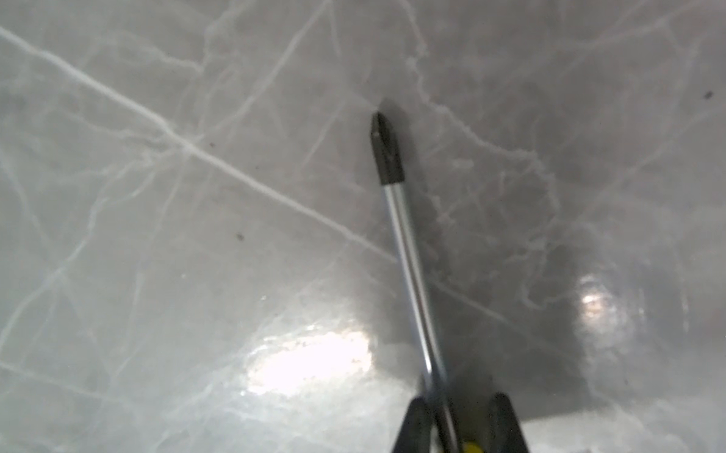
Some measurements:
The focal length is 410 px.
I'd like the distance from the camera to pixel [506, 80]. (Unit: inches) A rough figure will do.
Approx. 3 inches
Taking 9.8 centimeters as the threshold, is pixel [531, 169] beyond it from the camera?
No
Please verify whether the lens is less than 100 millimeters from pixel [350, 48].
Yes
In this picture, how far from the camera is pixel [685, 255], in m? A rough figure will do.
Approx. 0.07 meters
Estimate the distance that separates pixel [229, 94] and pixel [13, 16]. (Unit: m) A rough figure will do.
Approx. 0.04 meters
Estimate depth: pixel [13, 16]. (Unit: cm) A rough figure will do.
Approx. 9 centimeters
